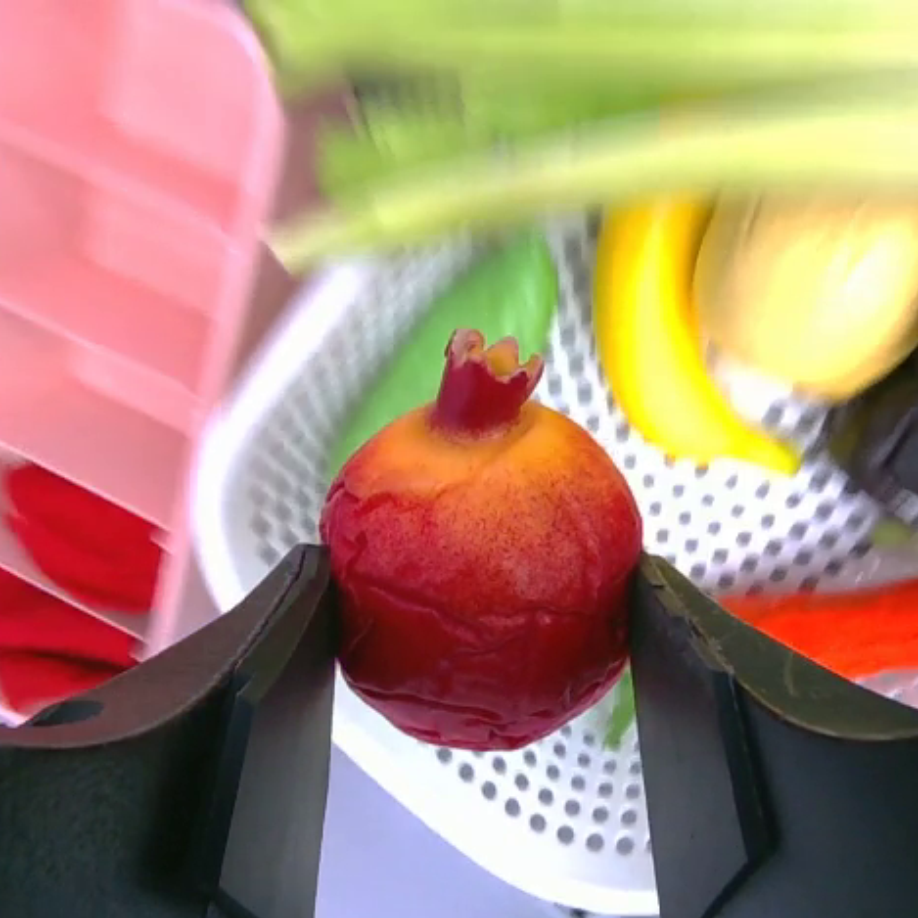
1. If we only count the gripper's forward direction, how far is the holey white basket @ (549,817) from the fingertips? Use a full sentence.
Counting only the direction the gripper points, the holey white basket @ (549,817) is ahead of the jaw tips by 0.3 in.
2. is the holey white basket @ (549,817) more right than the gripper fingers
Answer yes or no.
Yes.
